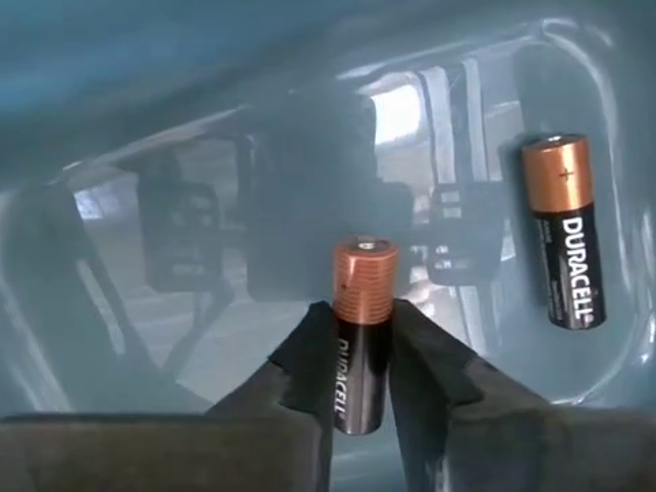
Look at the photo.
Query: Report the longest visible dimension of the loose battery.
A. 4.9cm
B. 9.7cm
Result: A. 4.9cm
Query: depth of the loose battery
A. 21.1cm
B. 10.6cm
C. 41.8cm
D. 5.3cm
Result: B. 10.6cm
